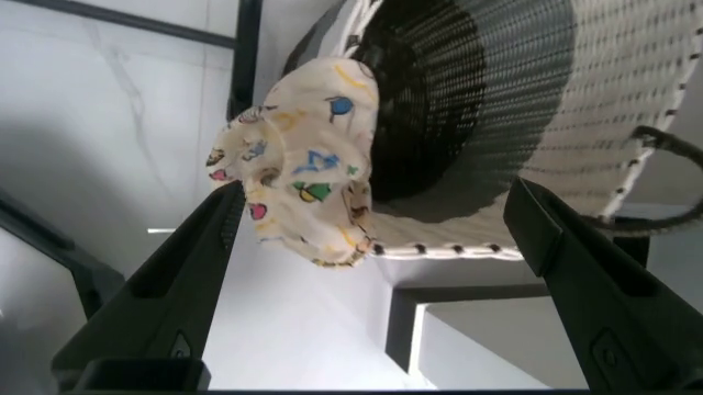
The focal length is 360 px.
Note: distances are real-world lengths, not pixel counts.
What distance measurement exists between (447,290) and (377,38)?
1.799 ft

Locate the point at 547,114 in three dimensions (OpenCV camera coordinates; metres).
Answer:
(0.275, -0.114, 0.490)

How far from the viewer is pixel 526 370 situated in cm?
47.5

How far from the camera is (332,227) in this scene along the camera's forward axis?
0.757 ft

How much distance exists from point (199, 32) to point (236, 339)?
0.543m

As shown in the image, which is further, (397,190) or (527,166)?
(397,190)

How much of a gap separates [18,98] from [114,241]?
0.243 meters

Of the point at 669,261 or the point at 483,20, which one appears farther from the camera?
the point at 669,261

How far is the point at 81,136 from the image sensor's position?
0.538 meters

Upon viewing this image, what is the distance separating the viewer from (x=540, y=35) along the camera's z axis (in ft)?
1.713

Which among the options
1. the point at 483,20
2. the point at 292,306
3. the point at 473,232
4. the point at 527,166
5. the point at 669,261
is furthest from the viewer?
the point at 669,261

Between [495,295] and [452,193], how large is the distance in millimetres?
408

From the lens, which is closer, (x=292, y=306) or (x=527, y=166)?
(x=527, y=166)

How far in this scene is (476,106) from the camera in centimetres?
62.5

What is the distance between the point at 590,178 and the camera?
1.207ft

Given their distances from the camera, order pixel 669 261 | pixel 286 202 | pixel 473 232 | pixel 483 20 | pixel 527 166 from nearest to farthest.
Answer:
pixel 286 202
pixel 473 232
pixel 527 166
pixel 483 20
pixel 669 261

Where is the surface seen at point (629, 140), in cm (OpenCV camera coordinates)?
(29.3, -5.8, 36.6)

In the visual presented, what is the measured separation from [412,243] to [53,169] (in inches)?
22.08

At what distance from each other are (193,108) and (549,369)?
2.187 ft

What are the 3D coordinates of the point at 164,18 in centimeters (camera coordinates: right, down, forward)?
(-29.5, -28.6, 56.4)

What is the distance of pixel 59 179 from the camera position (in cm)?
53.4

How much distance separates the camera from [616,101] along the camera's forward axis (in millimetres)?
413

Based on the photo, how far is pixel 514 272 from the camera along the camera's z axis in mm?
916
